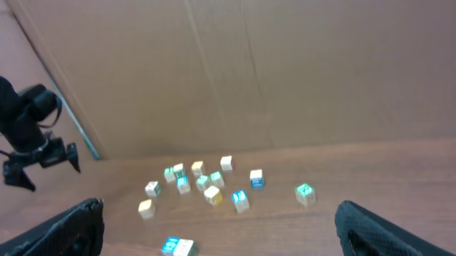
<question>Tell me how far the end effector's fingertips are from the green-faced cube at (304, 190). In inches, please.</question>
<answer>roughly 17.0 inches</answer>
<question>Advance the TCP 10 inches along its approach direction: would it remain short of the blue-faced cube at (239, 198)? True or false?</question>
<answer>true</answer>
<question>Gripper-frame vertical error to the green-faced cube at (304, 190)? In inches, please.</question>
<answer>down: 9.9 inches</answer>
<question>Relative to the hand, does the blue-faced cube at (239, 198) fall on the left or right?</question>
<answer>right</answer>
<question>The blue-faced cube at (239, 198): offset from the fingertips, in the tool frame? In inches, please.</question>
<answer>right: 1.1 inches, down: 11.4 inches and forward: 13.1 inches</answer>
